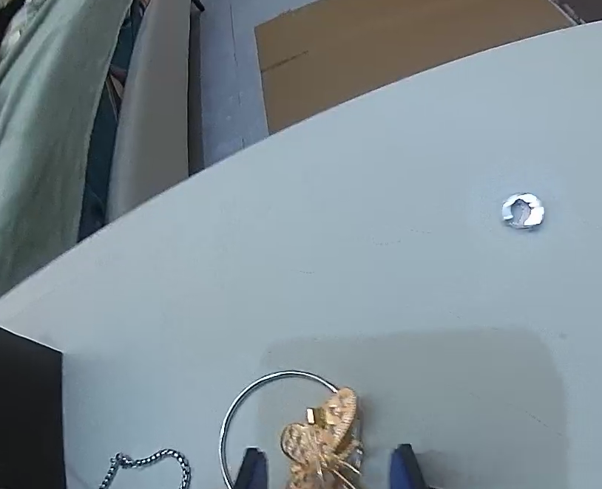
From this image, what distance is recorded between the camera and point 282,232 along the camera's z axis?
176 mm

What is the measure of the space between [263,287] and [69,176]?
0.408 m

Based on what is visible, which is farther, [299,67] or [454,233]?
[299,67]

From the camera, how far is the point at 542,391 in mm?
110

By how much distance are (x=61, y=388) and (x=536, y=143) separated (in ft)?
0.758

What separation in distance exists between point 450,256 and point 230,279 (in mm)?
83

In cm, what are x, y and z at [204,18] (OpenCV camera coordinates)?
(-32.0, -76.6, 136.3)

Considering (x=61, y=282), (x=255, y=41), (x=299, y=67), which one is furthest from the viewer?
(x=255, y=41)

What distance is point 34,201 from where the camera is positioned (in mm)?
406

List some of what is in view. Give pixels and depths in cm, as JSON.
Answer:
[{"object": "gold butterfly brooch", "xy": [327, 470], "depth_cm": 12.1}]

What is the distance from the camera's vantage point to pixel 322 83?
93.1 centimetres

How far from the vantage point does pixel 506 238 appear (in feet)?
0.448

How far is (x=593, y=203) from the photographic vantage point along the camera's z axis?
0.421ft

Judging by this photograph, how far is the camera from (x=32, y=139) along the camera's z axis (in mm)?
438

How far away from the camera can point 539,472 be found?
10.0cm

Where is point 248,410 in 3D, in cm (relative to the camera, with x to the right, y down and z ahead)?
(-1.8, 5.6, 14.7)

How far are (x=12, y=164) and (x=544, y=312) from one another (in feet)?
1.593

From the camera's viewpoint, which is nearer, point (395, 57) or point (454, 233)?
point (454, 233)
